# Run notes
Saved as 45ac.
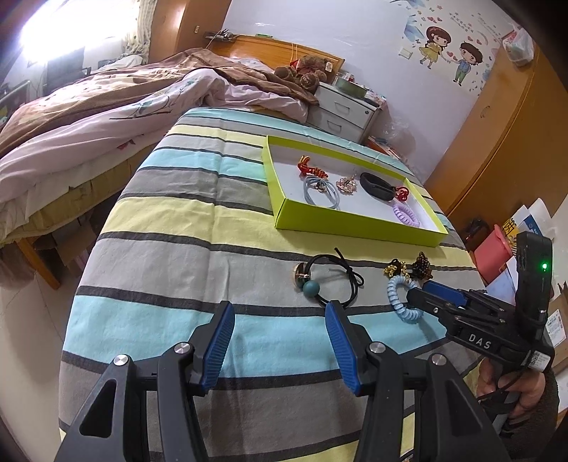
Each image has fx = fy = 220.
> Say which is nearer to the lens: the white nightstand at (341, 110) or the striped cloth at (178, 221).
the striped cloth
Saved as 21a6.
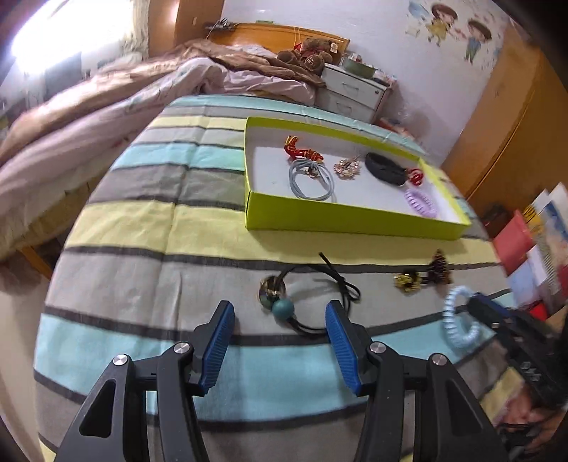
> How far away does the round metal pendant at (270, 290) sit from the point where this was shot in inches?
about 5.0 inches
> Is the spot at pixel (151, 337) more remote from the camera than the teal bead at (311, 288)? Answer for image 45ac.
no
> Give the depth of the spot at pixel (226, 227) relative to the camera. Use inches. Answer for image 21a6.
about 6.2 inches
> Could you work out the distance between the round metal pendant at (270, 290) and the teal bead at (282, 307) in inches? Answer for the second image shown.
about 0.5 inches
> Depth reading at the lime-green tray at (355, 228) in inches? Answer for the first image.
about 8.6 inches
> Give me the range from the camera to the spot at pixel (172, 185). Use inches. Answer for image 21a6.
about 6.6 inches
